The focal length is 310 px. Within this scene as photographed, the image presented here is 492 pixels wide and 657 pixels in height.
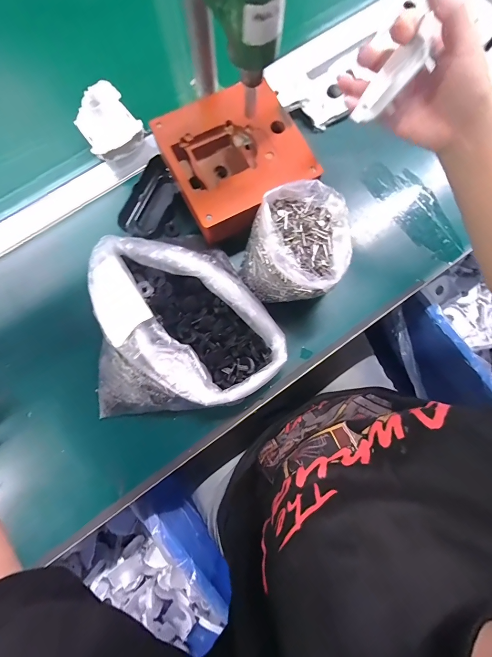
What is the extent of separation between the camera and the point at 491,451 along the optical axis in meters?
0.207

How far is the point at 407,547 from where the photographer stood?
0.615ft

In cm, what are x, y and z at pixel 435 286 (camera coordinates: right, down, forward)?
(44.2, -9.7, 71.9)

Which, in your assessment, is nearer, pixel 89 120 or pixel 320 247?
pixel 320 247

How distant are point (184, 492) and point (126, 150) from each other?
580 millimetres

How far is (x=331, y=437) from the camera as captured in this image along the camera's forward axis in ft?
0.956

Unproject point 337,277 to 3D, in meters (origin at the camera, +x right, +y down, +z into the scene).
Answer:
(0.088, -0.049, 0.298)

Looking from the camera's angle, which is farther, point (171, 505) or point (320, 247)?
point (171, 505)

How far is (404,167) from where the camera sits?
1.412 ft

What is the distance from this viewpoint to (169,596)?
68.0 cm

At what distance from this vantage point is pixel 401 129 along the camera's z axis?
0.296m

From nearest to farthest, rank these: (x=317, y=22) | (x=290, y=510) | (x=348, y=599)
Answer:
(x=348, y=599) → (x=290, y=510) → (x=317, y=22)

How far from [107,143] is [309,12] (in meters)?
2.006

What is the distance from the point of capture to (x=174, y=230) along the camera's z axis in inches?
15.70

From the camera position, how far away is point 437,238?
410mm

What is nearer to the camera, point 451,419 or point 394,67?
point 451,419

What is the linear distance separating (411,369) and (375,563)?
1.445ft

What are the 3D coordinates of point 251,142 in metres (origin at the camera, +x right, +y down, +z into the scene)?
(0.006, -0.218, 0.363)

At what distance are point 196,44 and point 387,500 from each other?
0.465 meters

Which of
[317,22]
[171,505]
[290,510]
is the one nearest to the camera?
[290,510]

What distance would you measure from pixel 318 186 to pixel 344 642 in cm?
35.5

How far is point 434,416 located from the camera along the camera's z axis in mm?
239

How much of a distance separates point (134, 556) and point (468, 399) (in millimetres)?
751
